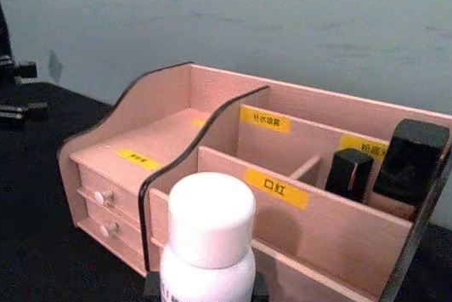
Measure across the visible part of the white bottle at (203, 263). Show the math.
Actual size: about 3.9 cm
Endpoints: (160, 264), (254, 263)
Size in the image = sqrt((254 - 160)^2 + (264 - 263)^2) = 94 px
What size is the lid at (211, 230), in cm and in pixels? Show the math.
Actual size: about 3.7 cm
Endpoints: (211, 173), (211, 268)
Size in the image = 268 - 173 = 95 px
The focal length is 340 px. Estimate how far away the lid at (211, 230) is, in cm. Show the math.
Distance from the camera = focal length * actual size / size in the image = 340 * 3.7 / 95 = 13.2 cm
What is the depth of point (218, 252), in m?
0.122
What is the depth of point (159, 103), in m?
0.380
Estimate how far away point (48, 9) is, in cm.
71.8
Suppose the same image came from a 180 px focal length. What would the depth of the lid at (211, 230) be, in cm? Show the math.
Distance from the camera = focal length * actual size / size in the image = 180 * 3.7 / 95 = 7.0 cm
